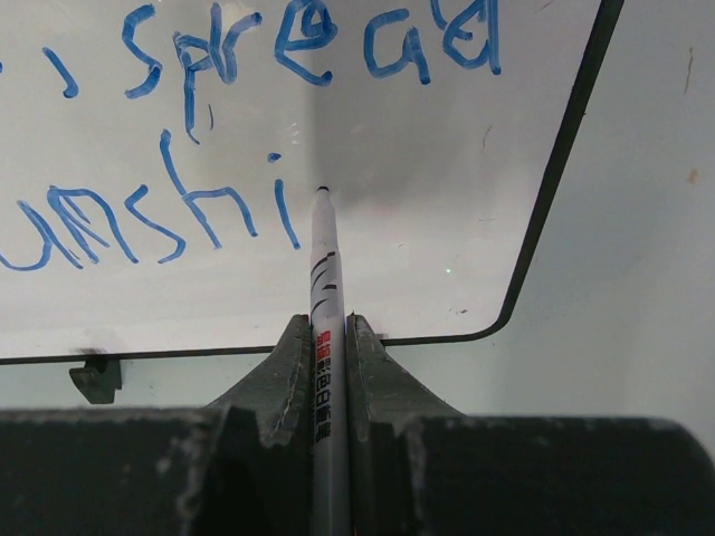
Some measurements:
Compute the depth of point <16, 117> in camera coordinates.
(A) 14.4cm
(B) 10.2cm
A
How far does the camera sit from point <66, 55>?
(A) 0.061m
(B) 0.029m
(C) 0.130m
C
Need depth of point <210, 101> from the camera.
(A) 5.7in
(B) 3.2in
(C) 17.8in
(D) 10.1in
A
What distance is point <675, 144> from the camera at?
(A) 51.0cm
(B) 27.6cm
B
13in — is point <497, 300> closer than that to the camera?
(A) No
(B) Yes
B
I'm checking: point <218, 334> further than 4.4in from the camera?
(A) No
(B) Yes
B
